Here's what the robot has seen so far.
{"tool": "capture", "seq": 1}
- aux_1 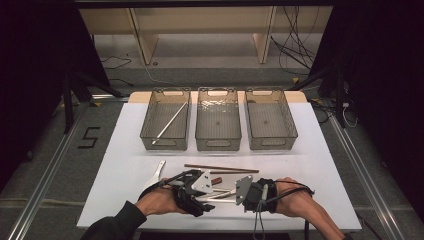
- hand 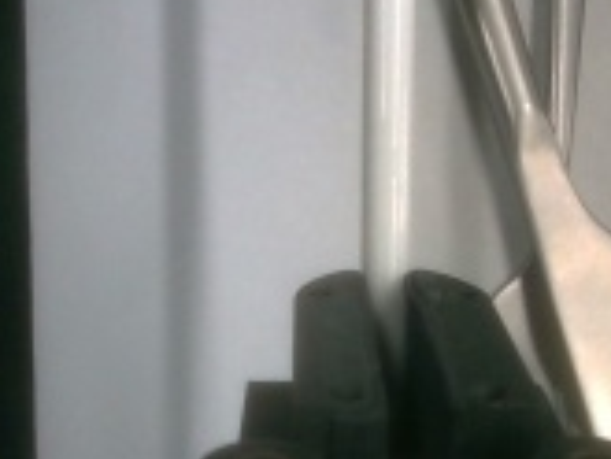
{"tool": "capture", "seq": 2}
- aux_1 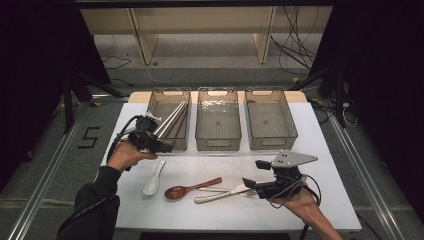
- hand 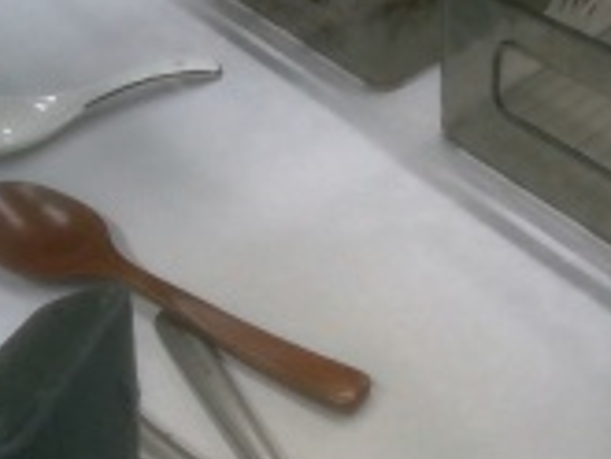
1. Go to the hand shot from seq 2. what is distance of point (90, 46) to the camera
16.9 in
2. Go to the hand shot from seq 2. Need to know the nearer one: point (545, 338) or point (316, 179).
point (545, 338)
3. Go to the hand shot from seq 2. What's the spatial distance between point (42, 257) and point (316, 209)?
4.2 in
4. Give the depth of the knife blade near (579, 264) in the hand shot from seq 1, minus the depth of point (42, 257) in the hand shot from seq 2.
-5.0 in
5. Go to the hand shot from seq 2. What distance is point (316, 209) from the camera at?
12.7 in
